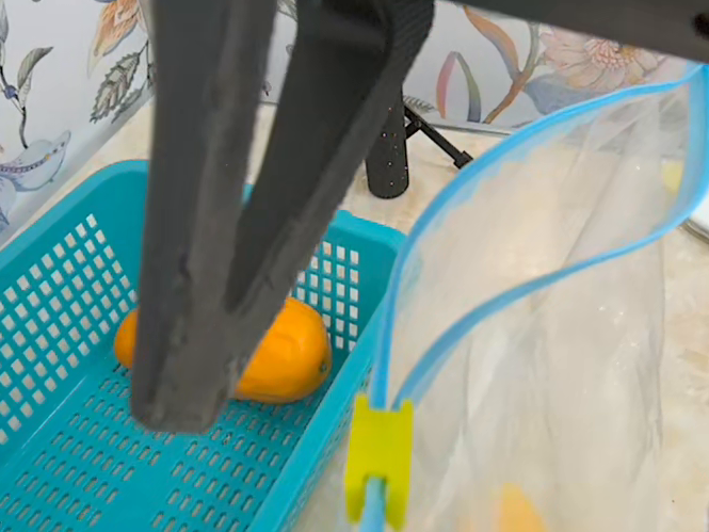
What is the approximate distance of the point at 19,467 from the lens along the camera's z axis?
1.596 ft

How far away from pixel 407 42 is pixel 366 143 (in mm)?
16

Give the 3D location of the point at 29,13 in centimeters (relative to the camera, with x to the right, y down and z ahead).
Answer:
(-30.7, -22.7, 67.2)

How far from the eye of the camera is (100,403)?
516 millimetres

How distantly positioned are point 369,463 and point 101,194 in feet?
1.544

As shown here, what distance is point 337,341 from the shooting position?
50.7 centimetres

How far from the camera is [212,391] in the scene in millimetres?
87

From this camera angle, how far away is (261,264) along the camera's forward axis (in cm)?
9.4

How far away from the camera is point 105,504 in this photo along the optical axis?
46.1cm

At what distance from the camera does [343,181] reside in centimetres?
10.6

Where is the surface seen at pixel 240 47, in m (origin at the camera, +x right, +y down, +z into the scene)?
(-0.011, -0.020, 0.067)

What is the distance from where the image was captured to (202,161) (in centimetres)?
6.8

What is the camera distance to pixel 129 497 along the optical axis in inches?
18.27

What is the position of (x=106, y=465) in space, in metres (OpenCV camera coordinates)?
(-0.158, 0.117, 0.482)
